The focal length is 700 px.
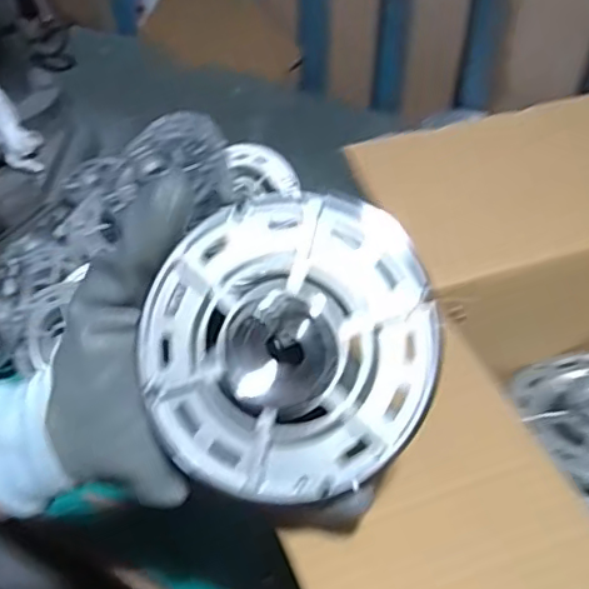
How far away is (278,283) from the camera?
0.26 m

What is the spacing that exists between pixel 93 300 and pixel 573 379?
32.8 cm

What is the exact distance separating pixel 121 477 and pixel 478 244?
0.26 m

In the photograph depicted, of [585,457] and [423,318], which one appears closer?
[423,318]

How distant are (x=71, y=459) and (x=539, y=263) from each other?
0.29 metres

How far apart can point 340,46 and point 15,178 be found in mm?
488

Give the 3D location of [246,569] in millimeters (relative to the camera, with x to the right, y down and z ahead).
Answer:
(-36, 207, 494)

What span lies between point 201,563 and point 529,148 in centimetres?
37.1

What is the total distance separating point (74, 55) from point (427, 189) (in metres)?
0.86

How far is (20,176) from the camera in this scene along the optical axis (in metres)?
0.80

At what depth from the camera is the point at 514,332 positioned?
0.48 m

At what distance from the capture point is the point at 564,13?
916 millimetres

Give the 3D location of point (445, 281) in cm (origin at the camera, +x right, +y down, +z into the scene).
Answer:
(8.5, -0.4, 40.8)

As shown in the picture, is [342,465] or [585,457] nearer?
[342,465]

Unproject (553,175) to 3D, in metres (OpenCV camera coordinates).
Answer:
(0.165, -0.072, 0.477)

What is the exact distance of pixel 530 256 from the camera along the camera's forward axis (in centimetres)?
42.3

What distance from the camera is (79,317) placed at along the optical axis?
0.28m

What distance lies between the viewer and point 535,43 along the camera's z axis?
941mm

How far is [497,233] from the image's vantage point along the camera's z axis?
437 millimetres

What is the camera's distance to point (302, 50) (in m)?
1.08
